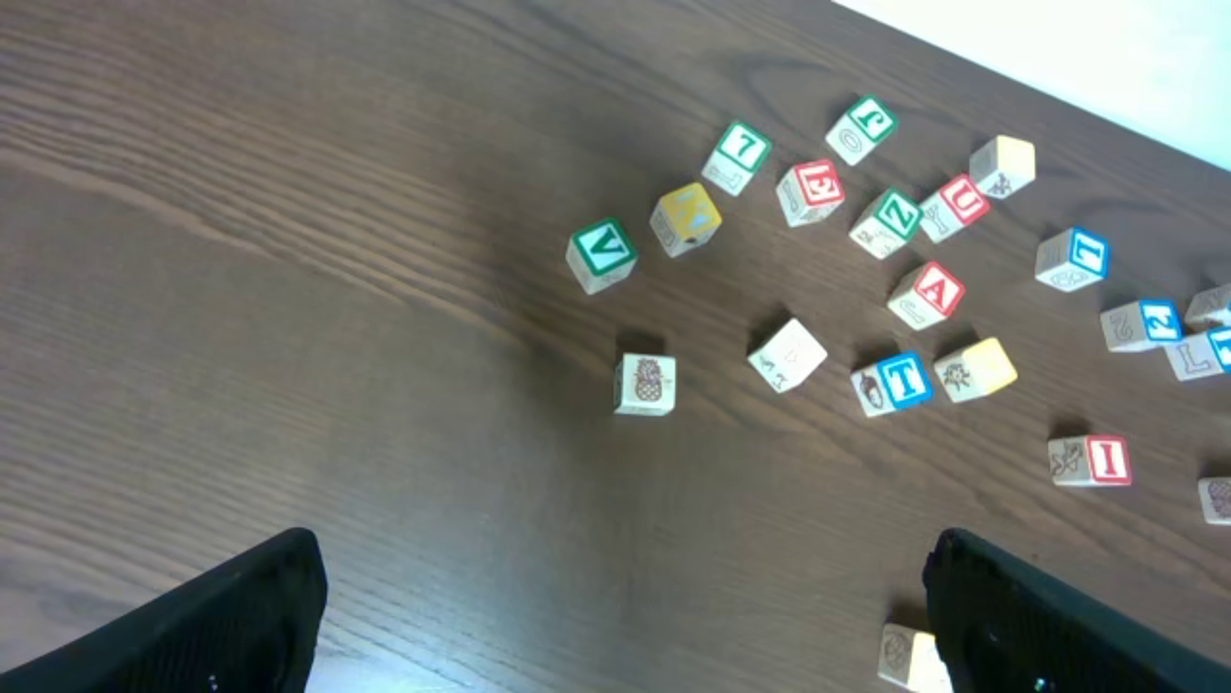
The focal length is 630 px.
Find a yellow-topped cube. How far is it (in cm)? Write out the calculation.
Position in the image: (685, 220)
Edges: (656, 234), (714, 205)
Size in pixels = sqrt((714 - 656)^2 + (234 - 205)^2) = 65 px
Actual size: about 4.1 cm
Distance = focal length * actual size / size in pixels = 630 * 4.1 / 65 = 39.7 cm
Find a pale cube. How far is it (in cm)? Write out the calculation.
Position in the image: (789, 357)
Edges: (764, 379), (812, 335)
Size in pixels = sqrt((812 - 764)^2 + (379 - 335)^2) = 65 px
Actual size: about 3.9 cm
Distance = focal length * actual size / size in pixels = 630 * 3.9 / 65 = 37.8 cm
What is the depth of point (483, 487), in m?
0.350
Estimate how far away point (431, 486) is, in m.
0.346
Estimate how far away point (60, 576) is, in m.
0.304
